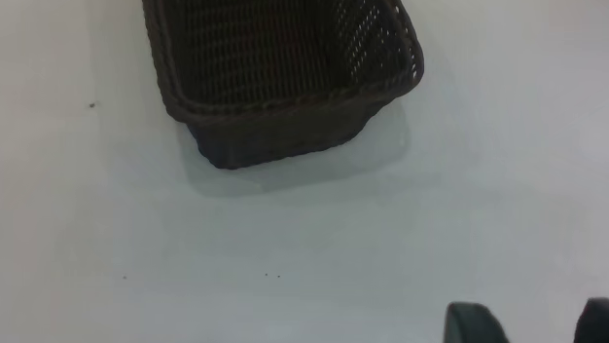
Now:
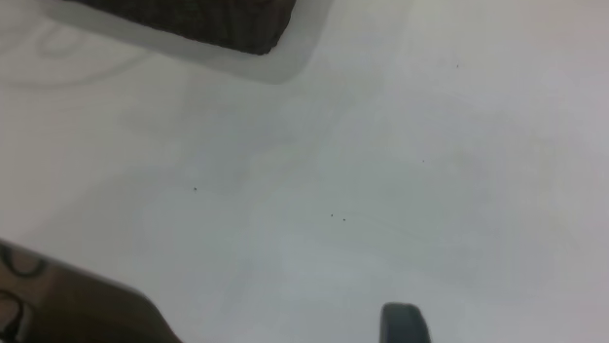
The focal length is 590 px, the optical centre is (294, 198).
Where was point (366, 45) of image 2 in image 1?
hidden
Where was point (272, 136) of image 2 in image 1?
[192, 210]
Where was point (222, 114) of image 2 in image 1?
[139, 198]
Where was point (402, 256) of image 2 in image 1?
[338, 299]
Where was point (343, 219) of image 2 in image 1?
[276, 275]
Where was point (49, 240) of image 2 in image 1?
out of view
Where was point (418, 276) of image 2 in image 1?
[358, 315]
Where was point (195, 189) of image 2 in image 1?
[123, 276]
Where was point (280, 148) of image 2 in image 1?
[202, 219]
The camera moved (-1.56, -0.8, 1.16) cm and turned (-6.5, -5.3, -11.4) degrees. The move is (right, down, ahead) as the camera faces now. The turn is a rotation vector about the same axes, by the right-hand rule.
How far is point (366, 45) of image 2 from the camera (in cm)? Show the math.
Match in image 1: hidden, so can't triangulate
Estimated depth ≈ 52.1 cm
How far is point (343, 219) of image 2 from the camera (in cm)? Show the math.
Match in image 1: (276, 275)
Lens distortion: small
Without the rotation = (276, 275) rotated by (6.5, 5.3, 11.4) degrees = (322, 208)
Shift in x = 322 - 343 = -21 px
Pixels from centre = 322 - 294 = 28 px
Depth = (focal length · move right - pixels from centre · move ahead) / shift = (590 · (-1.56) - 28 · 1.16) / (-21) = (-920.4 - 32.48) / (-21) = -952.88 / (-21) = 45.4 cm
